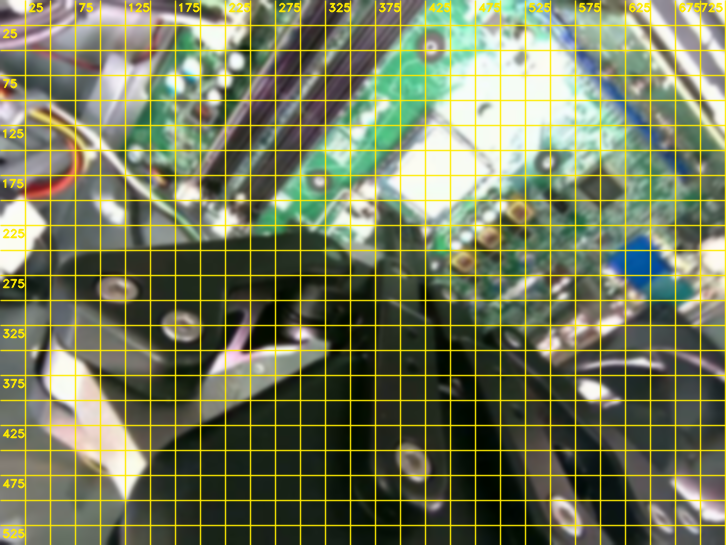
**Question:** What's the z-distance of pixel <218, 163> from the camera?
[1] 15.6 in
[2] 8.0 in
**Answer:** [2]

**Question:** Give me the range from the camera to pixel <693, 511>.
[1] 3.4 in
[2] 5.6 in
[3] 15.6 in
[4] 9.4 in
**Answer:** [1]

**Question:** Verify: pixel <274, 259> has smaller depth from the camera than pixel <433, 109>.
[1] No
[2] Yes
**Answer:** [2]

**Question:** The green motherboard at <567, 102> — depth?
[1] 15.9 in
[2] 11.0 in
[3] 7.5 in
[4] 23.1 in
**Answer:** [3]

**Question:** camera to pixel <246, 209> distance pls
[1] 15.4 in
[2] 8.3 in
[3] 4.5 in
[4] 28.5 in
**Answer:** [2]

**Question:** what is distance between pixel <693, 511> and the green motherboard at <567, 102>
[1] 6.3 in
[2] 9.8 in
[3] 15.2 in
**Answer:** [1]

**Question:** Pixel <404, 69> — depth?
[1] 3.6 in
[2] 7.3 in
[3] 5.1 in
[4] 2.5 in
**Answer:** [2]

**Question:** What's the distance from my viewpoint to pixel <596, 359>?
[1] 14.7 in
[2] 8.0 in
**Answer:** [2]

